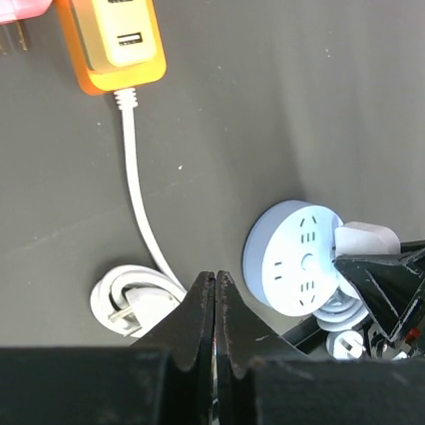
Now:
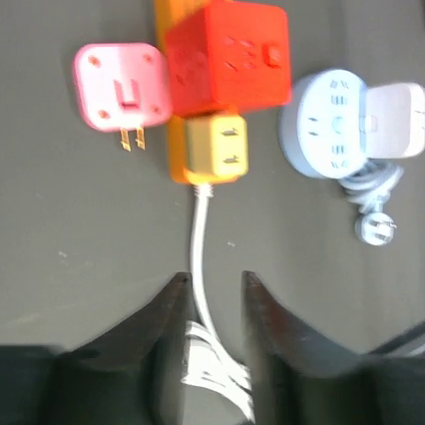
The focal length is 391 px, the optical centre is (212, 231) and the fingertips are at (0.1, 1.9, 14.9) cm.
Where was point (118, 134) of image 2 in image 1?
out of view
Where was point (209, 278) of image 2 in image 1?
[155, 213]
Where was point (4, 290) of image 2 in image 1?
out of view
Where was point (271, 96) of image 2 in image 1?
out of view
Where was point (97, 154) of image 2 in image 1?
out of view
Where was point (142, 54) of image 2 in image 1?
out of view
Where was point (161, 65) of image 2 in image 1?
out of view
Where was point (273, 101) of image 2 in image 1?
out of view
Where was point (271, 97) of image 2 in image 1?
out of view
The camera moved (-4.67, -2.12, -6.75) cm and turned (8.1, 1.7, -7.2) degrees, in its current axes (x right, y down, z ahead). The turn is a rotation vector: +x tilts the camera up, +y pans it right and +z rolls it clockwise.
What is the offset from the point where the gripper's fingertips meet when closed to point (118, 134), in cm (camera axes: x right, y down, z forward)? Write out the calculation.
In image 1: out of view, so can't triangulate
Estimated depth ≈ 29.7 cm
Right of the camera = (x − centre x) × depth ÷ focal length = (118 − 212) × 29.7 ÷ 391 = -7.1 cm
Down from the camera = (y − centre y) × depth ÷ focal length = (134 − 231) × 29.7 ÷ 391 = -7.4 cm
From the fingertips = (right, down, depth) − fingertips = (-7.1, -7.4, 29.7) − (0.1, 1.9, 14.9) = (-7.2, -9.3, 14.8) cm
Between the fingers? no
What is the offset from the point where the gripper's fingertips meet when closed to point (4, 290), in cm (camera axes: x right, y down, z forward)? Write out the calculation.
In image 1: out of view, so can't triangulate
Estimated depth ≈ 27.6 cm
Right of the camera ≈ -14.9 cm
Down from the camera ≈ 4.3 cm
From the fingertips = (right, down, depth) − fingertips = (-14.9, 4.3, 27.6) − (0.1, 1.9, 14.9) = (-15.0, 2.4, 12.7) cm
Between the fingers? no
